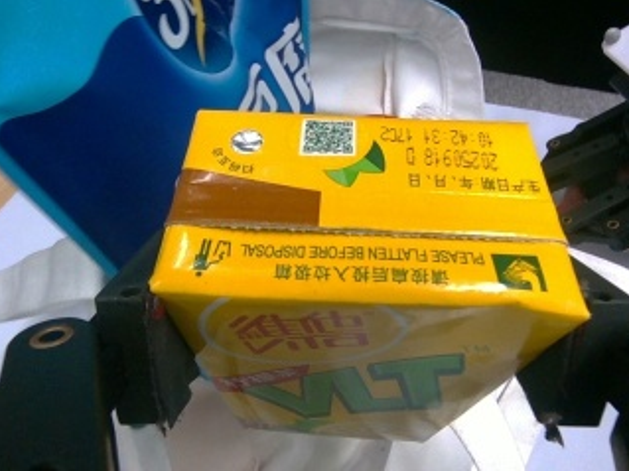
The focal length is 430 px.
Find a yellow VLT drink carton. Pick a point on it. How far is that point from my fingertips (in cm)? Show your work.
Where the fingertips would meet: at (340, 263), depth ≈ 11.4 cm
Yellow VLT drink carton: at (363, 280), depth ≈ 6.9 cm
Ahead = object depth - fingertip depth = 6.9 - 11.4 = -4.5 cm
Right of the fingertips ≈ 0.0 cm
Down from the fingertips ≈ 0.0 cm
Distance = sqrt(ahead^2 + right^2 + down^2) = sqrt((-4.5)^2 + 0.0^2 + 0.0^2) = 4.5 cm
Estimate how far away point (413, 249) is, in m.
0.072
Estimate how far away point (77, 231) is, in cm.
10.9
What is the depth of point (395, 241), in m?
0.072
